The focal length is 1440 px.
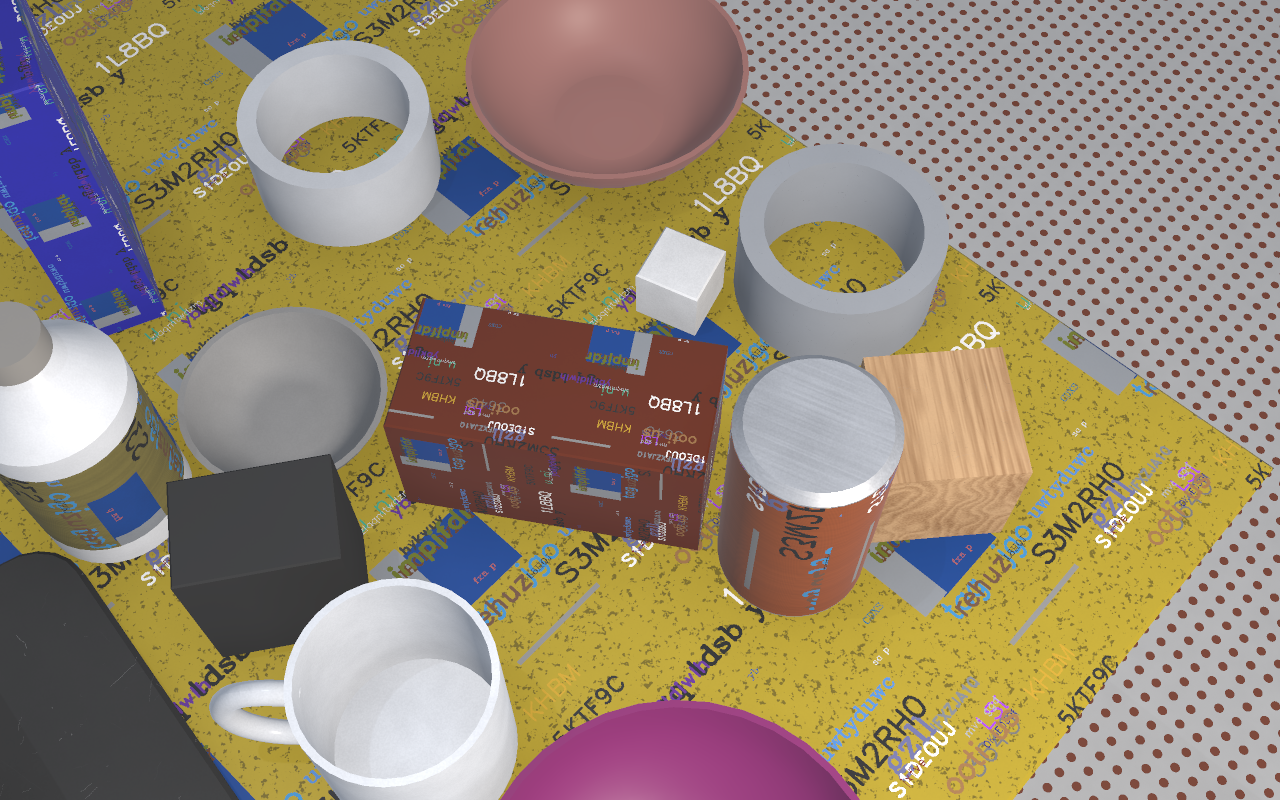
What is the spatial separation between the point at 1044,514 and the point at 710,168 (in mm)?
249

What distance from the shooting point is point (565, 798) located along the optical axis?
579mm

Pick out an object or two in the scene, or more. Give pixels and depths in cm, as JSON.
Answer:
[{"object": "mug", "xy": [389, 697], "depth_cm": 61.6}]

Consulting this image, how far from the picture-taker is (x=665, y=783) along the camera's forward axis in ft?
1.938

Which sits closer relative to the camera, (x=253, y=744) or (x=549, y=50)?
(x=253, y=744)

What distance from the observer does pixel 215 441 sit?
26.20 inches

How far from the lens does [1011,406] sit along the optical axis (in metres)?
0.620

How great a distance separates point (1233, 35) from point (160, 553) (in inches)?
72.70

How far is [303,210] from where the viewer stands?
71.2cm

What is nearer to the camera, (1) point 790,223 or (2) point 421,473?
(2) point 421,473

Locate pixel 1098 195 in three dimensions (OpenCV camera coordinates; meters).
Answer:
(0.607, -0.271, 1.910)

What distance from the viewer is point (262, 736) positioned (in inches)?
22.94

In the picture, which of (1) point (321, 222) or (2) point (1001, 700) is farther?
(1) point (321, 222)

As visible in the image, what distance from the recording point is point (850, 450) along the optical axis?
0.542 meters

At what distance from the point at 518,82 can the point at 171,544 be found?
0.327m

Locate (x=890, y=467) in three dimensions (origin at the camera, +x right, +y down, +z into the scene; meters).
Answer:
(0.094, 0.025, 0.541)

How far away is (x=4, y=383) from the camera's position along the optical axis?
547mm

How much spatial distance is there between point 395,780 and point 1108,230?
1.577 m
